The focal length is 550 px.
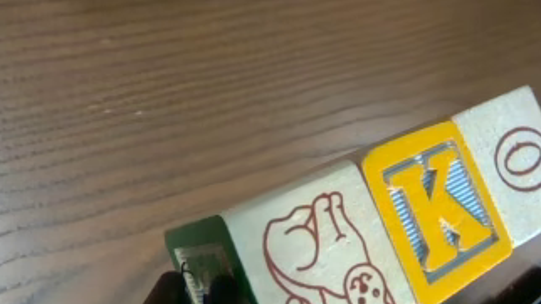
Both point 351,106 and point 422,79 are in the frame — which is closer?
point 351,106

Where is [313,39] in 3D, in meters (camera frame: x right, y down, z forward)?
(0.019, -0.052, 0.254)

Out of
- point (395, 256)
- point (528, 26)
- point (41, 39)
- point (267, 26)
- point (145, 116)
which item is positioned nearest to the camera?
point (395, 256)

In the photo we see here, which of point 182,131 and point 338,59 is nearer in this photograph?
point 182,131

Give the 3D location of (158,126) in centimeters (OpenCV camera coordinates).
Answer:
(-4.4, -1.0, 20.8)

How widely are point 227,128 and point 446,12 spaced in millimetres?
163

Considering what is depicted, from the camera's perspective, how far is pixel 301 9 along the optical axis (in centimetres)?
24.2

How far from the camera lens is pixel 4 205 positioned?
6.87 inches

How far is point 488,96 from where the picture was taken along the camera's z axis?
38.6cm

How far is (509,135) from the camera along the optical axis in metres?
0.119

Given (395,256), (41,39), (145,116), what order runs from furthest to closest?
(145,116) → (41,39) → (395,256)

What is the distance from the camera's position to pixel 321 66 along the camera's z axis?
26.3 centimetres

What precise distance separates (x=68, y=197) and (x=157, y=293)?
0.119m

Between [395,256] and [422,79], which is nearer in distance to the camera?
[395,256]

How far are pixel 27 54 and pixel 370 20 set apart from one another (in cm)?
17.4

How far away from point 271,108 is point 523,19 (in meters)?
0.232

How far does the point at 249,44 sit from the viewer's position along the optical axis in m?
0.228

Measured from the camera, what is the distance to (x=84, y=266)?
20.4 centimetres

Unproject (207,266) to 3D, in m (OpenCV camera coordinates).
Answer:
(-0.011, 0.019, 0.093)

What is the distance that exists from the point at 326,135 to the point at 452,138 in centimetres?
16.9

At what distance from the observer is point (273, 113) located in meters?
0.250

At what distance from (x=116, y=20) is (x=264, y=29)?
71 mm

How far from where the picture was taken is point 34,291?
0.193m
